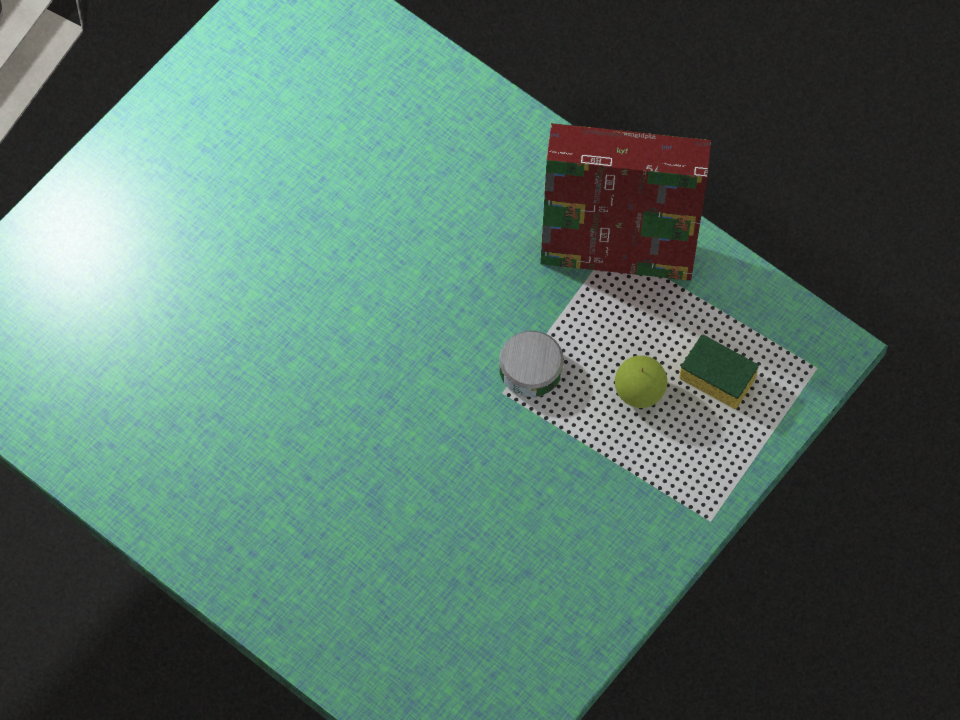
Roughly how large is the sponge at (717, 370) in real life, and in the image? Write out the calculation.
Real size ≈ 9.2 cm
Edges: (688, 354), (749, 388)
Size in the image = √((749 − 688)² + (388 − 354)²) = 70 px
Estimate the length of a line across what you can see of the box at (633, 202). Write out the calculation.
Real size ≈ 20.2 cm
Edges: (545, 193), (701, 210)
Size in the image = √((701 − 545)² + (210 − 193)²) = 157 px
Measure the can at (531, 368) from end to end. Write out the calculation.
Real size ≈ 9.0 cm
Edges: (531, 330), (531, 396)
Size in the image = 396 − 330 = 66 px
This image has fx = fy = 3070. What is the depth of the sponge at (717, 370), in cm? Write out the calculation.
Depth = focal length × real size ÷ size in the image = 3070 × 9.2 ÷ 70 = 403.5 cm
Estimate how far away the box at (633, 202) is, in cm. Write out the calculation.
Depth = focal length × real size ÷ size in the image = 3070 × 20.2 ÷ 157 = 395.0 cm
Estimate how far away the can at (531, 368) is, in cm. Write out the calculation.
Depth = focal length × real size ÷ size in the image = 3070 × 9.0 ÷ 66 = 418.6 cm
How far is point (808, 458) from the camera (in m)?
4.932
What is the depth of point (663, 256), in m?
4.083
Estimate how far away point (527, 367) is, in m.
4.041
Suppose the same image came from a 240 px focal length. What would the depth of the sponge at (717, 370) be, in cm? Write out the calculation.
Depth = focal length × real size ÷ size in the image = 240 × 9.2 ÷ 70 = 31.5 cm
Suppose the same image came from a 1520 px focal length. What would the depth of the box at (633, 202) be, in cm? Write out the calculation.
Depth = focal length × real size ÷ size in the image = 1520 × 20.2 ÷ 157 = 195.6 cm
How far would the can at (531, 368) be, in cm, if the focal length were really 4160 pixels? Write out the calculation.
Depth = focal length × real size ÷ size in the image = 4160 × 9.0 ÷ 66 = 567.3 cm
